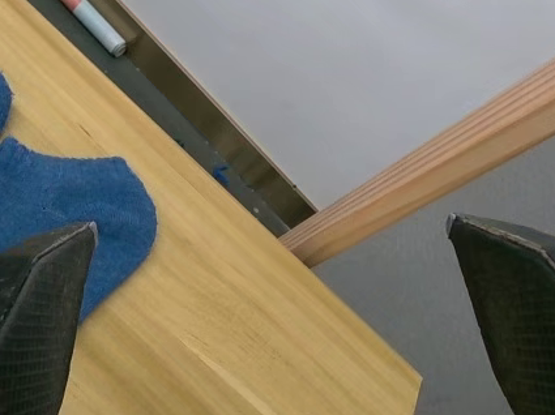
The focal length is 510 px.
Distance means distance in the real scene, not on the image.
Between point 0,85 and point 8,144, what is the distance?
3.4cm

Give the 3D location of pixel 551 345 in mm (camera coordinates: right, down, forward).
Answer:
(39, 19, 77)

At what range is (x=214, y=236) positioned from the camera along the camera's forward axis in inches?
12.08

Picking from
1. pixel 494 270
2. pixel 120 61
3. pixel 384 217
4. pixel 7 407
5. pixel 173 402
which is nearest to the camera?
pixel 7 407

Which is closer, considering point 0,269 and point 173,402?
point 0,269

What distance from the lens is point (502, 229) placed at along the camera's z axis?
93 mm

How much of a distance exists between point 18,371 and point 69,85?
0.847ft

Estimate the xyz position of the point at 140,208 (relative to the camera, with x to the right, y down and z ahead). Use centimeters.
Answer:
(-7.7, 0.0, 28.0)

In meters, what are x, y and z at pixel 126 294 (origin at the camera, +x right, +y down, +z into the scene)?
(-0.077, 0.044, 0.256)

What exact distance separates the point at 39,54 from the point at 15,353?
27.1 centimetres

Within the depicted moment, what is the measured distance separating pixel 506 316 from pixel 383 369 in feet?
0.884

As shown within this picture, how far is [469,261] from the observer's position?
102 mm

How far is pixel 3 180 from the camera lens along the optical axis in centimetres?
23.8

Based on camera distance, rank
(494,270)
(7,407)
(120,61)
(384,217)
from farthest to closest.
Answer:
1. (120,61)
2. (384,217)
3. (494,270)
4. (7,407)

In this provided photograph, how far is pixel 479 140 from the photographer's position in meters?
0.316

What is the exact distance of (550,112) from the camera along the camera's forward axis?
0.291 metres

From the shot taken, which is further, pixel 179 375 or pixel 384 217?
pixel 384 217

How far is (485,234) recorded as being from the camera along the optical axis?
3.73 inches

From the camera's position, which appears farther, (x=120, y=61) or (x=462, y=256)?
(x=120, y=61)

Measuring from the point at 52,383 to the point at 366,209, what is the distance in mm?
316

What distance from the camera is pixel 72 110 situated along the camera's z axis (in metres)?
0.282

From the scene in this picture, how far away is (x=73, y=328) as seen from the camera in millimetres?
90

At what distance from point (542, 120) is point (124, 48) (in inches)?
41.48
